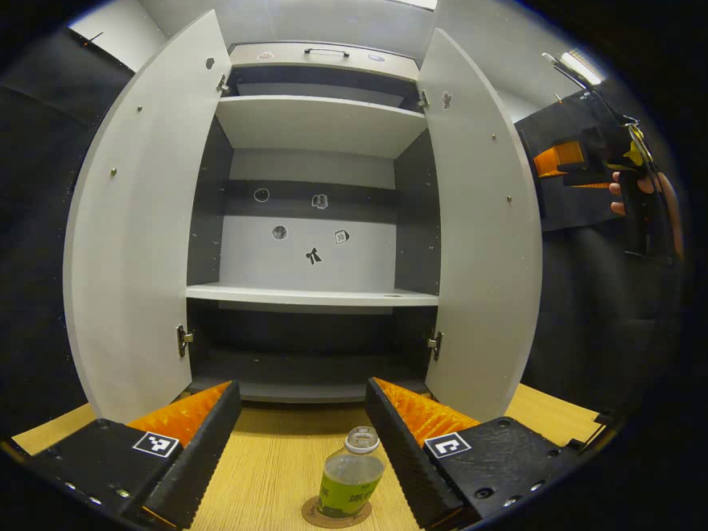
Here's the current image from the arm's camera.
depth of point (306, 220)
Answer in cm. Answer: around 65.9 centimeters
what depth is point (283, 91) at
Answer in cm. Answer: around 53.4 centimeters
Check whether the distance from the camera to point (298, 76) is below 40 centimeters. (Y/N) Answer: N
